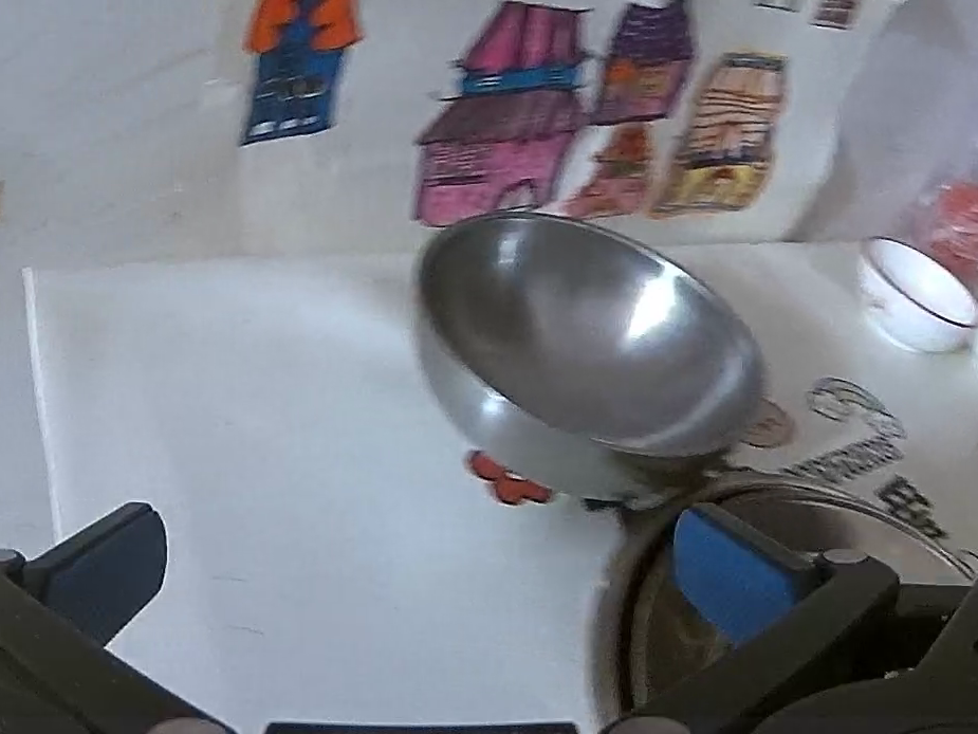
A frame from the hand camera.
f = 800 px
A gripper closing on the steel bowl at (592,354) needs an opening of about 0.12 metres.
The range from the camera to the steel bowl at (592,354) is 0.28 metres.
